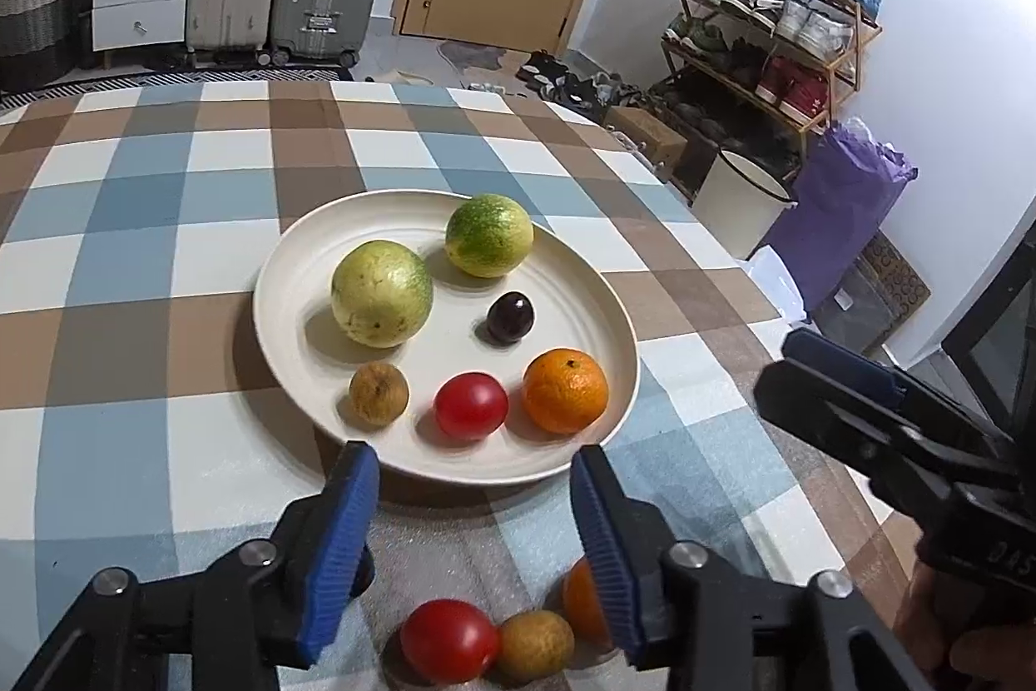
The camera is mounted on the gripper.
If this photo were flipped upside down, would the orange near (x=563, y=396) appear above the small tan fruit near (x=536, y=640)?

no

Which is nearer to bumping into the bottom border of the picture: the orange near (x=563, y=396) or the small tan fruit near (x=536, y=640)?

the small tan fruit

